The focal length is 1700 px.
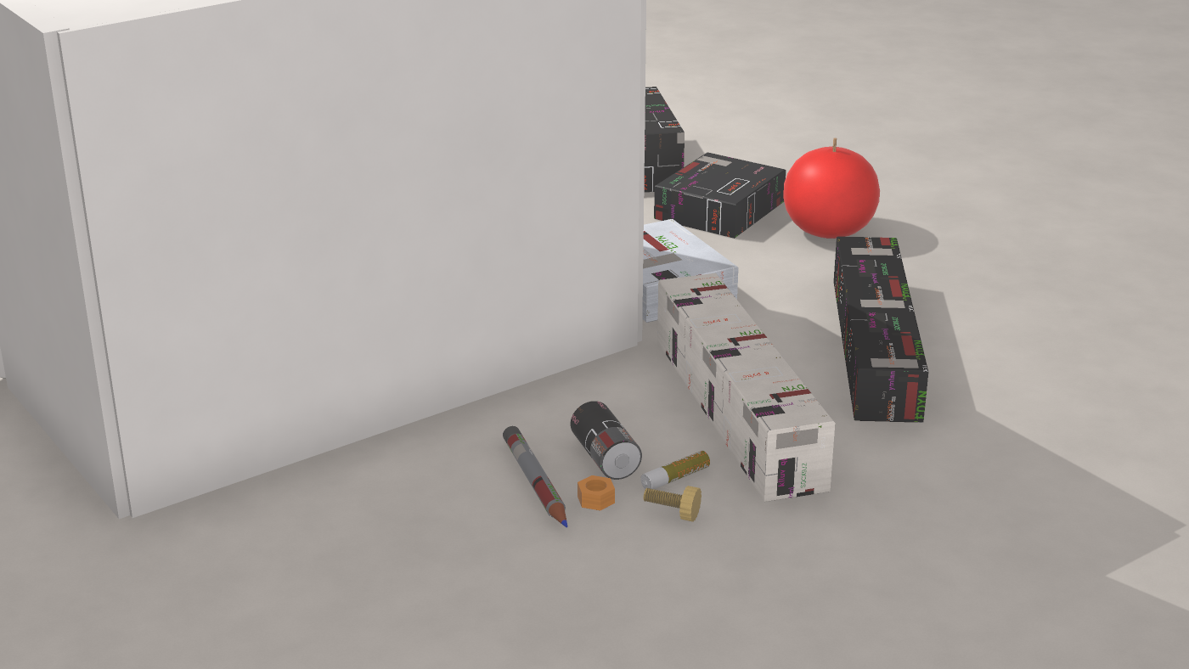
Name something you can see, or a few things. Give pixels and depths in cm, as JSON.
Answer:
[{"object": "box", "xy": [879, 331], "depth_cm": 107.4}, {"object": "pen", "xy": [535, 475], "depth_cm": 97.4}]

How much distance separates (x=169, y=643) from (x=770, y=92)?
2.973 feet

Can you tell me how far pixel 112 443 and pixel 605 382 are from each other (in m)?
0.316

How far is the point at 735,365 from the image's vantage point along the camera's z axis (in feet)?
3.323

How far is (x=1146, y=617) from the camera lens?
871mm

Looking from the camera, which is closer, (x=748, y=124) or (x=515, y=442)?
(x=515, y=442)

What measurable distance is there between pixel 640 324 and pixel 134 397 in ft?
1.162

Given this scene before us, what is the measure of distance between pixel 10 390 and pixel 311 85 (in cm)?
32.4

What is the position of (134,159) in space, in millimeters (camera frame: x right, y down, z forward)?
(-236, -90, 872)

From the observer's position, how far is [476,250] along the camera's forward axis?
1.026m

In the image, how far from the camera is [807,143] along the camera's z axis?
1.469 meters

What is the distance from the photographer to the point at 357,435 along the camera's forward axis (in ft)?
3.365

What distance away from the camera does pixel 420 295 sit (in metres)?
1.014

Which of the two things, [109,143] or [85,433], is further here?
[85,433]

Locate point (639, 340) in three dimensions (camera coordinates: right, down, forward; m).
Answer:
(0.031, 0.004, 1.142)

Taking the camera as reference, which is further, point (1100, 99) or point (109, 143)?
point (1100, 99)

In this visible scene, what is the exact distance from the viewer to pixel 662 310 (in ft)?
3.665

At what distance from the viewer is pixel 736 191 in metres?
1.300
